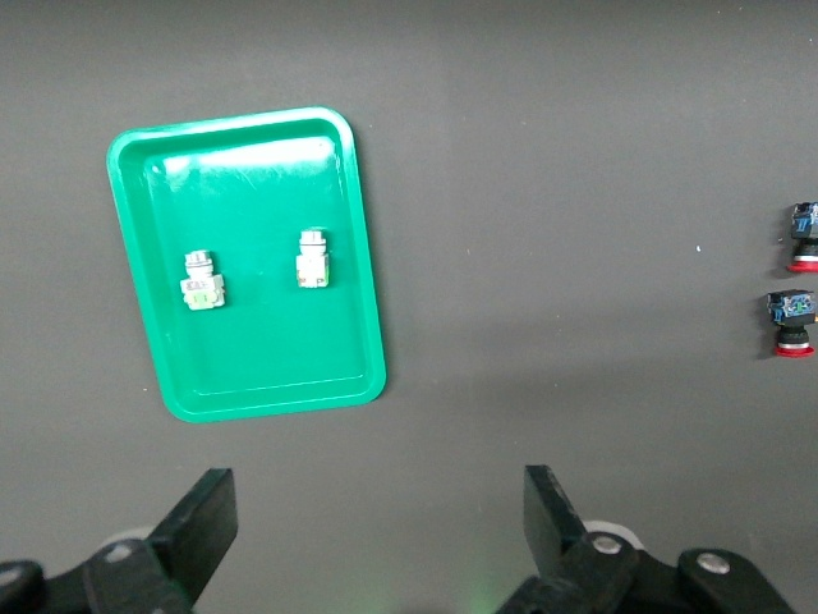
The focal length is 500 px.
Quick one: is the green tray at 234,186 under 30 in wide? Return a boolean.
True
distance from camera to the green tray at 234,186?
55.3 cm
